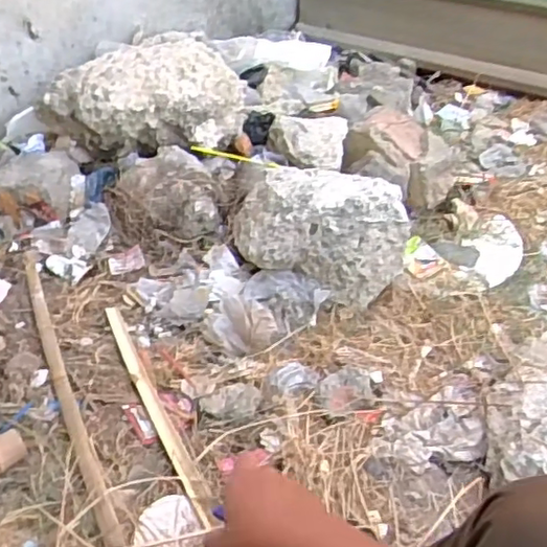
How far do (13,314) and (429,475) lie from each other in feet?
2.687

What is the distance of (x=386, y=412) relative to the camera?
43.17 inches

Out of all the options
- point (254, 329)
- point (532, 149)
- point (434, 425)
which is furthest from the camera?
point (532, 149)

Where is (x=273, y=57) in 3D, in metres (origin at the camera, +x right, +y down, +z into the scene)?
(0.000, -0.647, 1.885)

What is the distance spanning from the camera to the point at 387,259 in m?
1.219

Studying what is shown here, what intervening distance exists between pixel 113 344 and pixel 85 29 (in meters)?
0.906

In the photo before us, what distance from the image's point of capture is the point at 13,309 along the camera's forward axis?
123.4 cm

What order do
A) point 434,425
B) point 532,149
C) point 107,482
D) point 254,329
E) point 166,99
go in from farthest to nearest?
1. point 532,149
2. point 166,99
3. point 254,329
4. point 434,425
5. point 107,482

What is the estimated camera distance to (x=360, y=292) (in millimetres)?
1253

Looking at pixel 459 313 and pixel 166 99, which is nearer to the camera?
pixel 459 313

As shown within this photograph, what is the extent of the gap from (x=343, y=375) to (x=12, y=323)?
635 millimetres

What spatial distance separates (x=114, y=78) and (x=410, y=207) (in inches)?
28.96

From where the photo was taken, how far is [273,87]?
1767mm

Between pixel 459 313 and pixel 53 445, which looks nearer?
pixel 53 445

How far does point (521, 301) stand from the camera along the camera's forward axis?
129.3 centimetres

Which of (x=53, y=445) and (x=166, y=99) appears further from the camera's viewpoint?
(x=166, y=99)

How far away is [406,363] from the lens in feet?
3.879

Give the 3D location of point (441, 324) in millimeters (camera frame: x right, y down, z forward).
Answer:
(328, 100, 1238)

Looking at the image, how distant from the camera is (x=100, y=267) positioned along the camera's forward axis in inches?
52.39

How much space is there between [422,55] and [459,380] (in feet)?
4.003

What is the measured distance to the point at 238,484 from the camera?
1.727 feet

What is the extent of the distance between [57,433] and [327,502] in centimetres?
44.1

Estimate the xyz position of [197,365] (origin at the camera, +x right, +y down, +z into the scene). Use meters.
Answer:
(-0.139, 0.167, 1.154)
